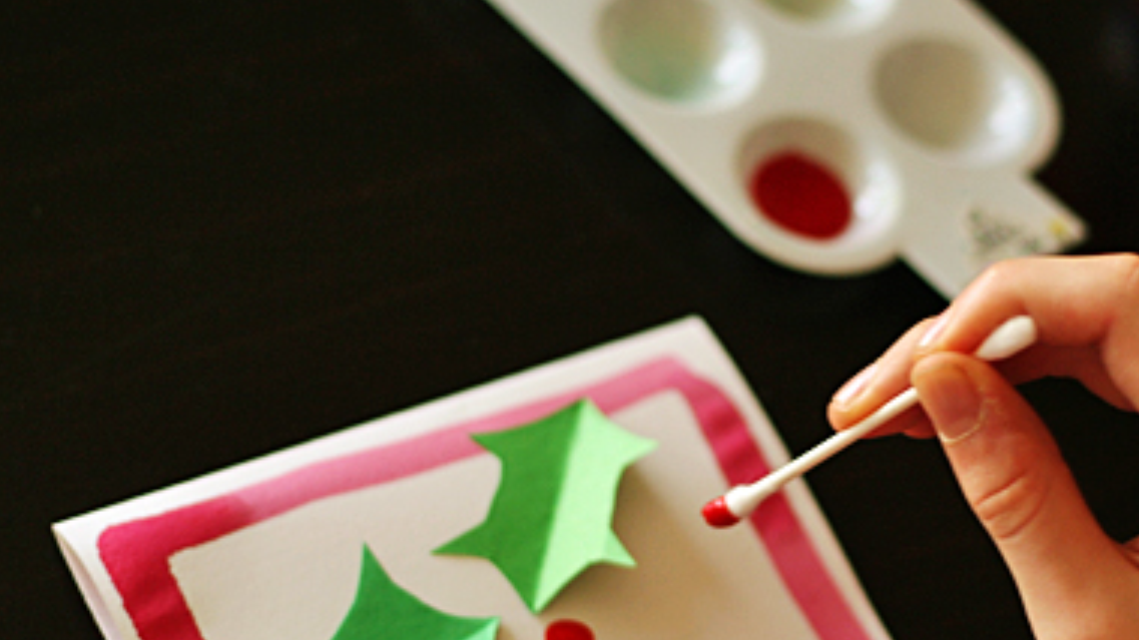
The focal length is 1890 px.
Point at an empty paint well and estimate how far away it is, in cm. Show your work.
Location: (954, 100)
Edge pixels: (879, 67), (1035, 130)
Size in pixels = sqrt((1035 - 879)^2 + (130 - 67)^2) = 168 px
Actual size ≈ 4.3 cm
Distance from the camera = focal length * actual size / size in pixels = 1890 * 4.3 / 168 = 48.4 cm
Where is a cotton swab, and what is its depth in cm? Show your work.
Location: (821, 452)
Edge pixels: (707, 521), (1035, 326)
Size in pixels = sqrt((1035 - 707)^2 + (521 - 326)^2) = 382 px
Actual size ≈ 6.6 cm
Distance from the camera = focal length * actual size / size in pixels = 1890 * 6.6 / 382 = 32.7 cm
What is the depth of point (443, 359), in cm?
39.8
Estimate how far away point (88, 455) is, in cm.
36.8
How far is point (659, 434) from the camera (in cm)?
39.7
